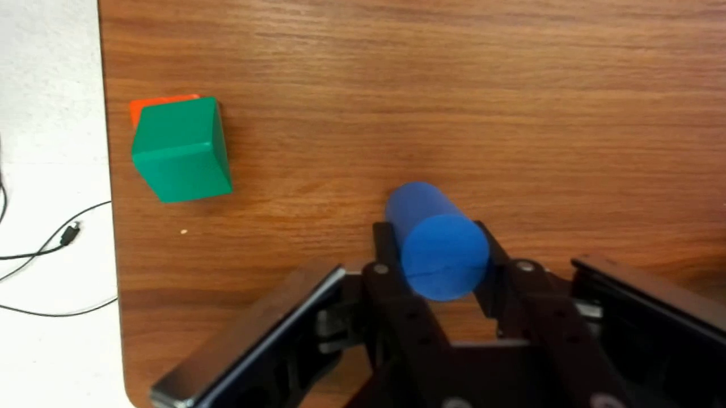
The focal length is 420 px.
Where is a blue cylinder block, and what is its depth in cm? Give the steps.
Location: (445, 258)
Edges: (399, 251), (477, 226)
Size in pixels = sqrt((477 - 399)^2 + (251 - 226)^2) = 82 px
True size: about 2.8 cm
Depth = focal length * true size / size in pixels = 420 * 2.8 / 82 = 14.3 cm
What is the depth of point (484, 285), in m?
0.144
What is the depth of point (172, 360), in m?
0.215
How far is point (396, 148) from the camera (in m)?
0.202
